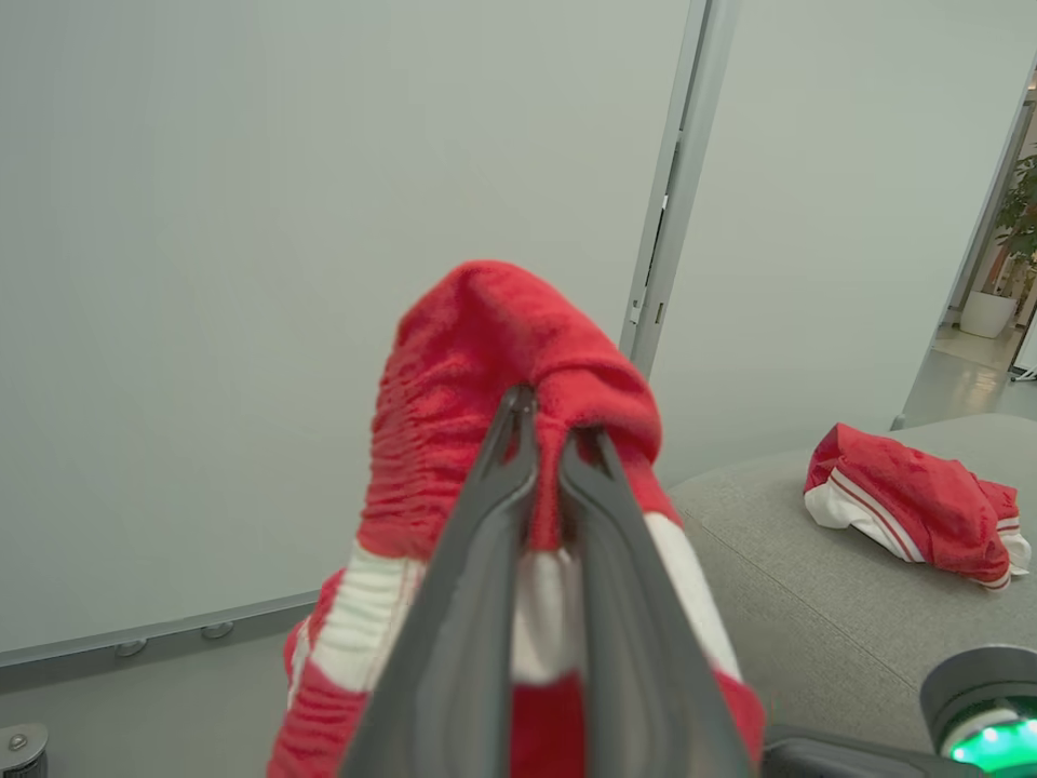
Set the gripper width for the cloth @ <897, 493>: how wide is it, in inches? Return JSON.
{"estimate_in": 3.9}

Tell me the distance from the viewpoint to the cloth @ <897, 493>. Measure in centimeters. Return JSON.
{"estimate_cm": 47.6}

